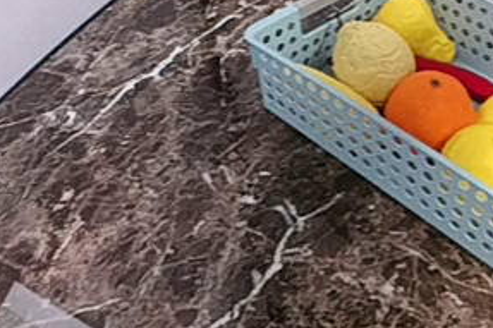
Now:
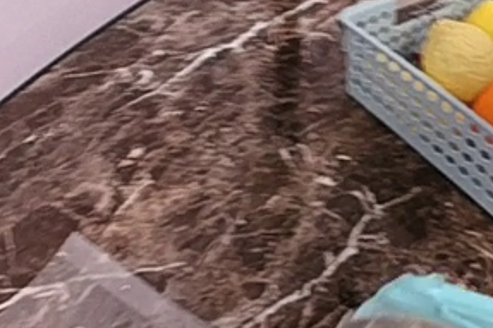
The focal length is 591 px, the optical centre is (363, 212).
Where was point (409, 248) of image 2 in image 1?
[334, 256]
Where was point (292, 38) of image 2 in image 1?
[210, 59]
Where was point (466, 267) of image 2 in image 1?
[392, 268]
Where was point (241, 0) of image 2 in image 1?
[159, 27]
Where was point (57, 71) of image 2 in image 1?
out of view
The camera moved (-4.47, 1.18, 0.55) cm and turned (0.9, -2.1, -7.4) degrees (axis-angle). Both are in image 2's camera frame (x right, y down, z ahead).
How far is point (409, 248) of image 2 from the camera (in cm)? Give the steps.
Match in image 1: (334, 256)
Lens distortion: small
Without the rotation = (334, 256) rotated by (-0.9, 2.1, 7.4) degrees = (350, 263)
Shift in x = 350 − 409 = -59 px
Pixels from centre = 350 − 363 = -13 px
Depth = (focal length × move right − pixels from centre × move ahead) ÷ shift = (591 × (-4.47) − (-13) × 0.55) ÷ (-59) = (-2641.77 − (-7.15)) ÷ (-59) = -2634.62 ÷ (-59) = 44.7 cm
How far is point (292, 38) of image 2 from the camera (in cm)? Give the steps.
Match in image 1: (210, 59)
Lens distortion: too large to triangulate
Depth ≈ 59.4 cm
